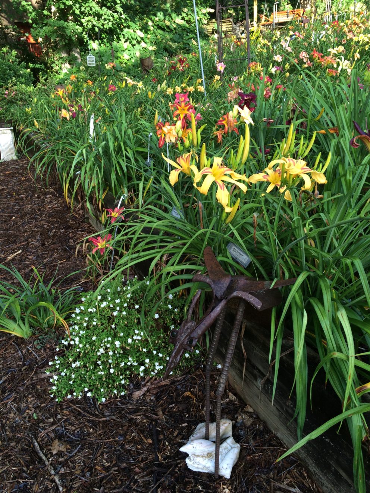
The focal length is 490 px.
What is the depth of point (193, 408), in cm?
186.6
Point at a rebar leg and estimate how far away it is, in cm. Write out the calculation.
Location: (225, 379)
Edge pixels: (216, 479), (241, 300)
Size in the image = sqrt((241 - 216)^2 + (479 - 300)^2) = 181 px
Actual size ≈ 49.5 cm
Depth = focal length * actual size / size in the image = 490 * 49.5 / 181 = 134.0 cm
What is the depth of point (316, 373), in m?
1.522
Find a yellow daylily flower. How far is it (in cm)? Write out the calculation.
Location: (219, 180)
Edge pixels: (197, 174), (246, 188)
Size in the image = sqrt((246 - 197)^2 + (188 - 174)^2) = 51 px
Actual size ≈ 16.0 cm
Depth = focal length * actual size / size in the image = 490 * 16.0 / 51 = 153.7 cm
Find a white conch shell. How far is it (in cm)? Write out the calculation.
Location: (208, 449)
Edge pixels: (180, 451), (240, 447)
Size in the image = sqrt((240 - 180)^2 + (451 - 447)^2) = 60 px
Actual size ≈ 19.4 cm
Depth = focal length * actual size / size in the image = 490 * 19.4 / 60 = 158.4 cm
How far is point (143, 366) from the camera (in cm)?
202.5
